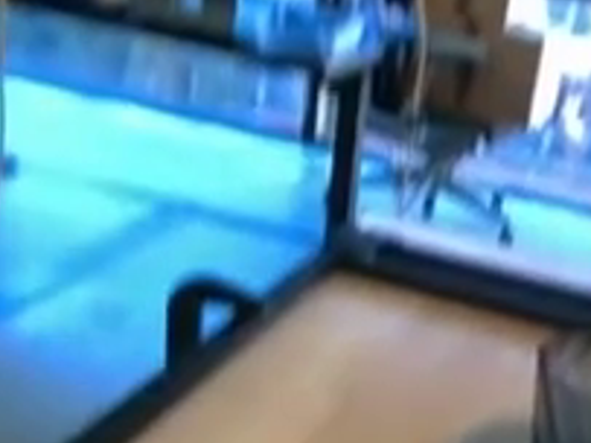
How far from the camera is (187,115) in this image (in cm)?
369.1

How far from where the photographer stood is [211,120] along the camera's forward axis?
3.66 metres

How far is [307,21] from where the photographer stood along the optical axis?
209.6cm

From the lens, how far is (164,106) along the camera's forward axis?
3701 millimetres

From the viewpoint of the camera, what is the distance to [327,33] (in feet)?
6.70

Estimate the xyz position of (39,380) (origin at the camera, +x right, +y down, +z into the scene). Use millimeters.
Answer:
(-514, 338, 2166)

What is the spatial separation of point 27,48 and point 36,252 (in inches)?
51.17

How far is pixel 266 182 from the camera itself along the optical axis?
10.895 feet

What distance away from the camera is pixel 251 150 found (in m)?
3.61

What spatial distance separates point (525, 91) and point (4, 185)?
1.56 m

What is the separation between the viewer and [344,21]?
2.11 metres

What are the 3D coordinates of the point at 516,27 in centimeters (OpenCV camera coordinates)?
(60.4, -53.5, 256.9)

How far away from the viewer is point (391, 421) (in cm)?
70.2

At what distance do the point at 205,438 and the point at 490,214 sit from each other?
2410mm

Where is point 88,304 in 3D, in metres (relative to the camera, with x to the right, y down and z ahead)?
(-0.473, 0.206, 2.476)

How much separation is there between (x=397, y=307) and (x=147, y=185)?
7.938 ft

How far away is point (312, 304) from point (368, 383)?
13.5 centimetres
